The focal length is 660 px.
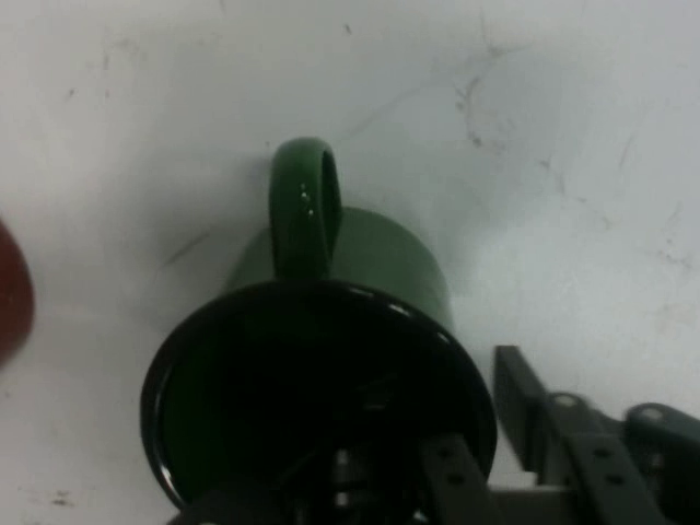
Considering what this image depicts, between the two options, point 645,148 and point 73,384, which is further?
point 73,384

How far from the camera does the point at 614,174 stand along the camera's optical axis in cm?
22.3

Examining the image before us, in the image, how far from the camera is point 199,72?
0.217 metres

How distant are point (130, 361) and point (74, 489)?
7.4 centimetres

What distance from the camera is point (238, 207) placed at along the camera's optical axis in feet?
0.771

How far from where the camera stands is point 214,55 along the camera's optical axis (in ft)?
0.703

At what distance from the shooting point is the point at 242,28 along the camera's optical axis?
21.0 centimetres

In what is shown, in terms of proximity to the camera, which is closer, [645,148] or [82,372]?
[645,148]

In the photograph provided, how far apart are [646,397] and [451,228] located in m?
0.103

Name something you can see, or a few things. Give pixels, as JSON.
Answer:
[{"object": "green mug", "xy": [362, 261]}]

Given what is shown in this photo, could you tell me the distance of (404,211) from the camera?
232mm

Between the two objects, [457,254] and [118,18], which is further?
[457,254]

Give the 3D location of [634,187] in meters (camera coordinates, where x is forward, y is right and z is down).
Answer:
(0.224, 0.096, -0.025)

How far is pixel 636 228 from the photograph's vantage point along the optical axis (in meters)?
0.230

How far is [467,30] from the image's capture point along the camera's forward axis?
207 millimetres

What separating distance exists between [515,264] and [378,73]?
0.083 metres

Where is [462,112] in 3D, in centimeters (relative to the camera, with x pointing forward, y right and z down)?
(21.7, 3.6, -4.9)

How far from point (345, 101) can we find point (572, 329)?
4.67 inches
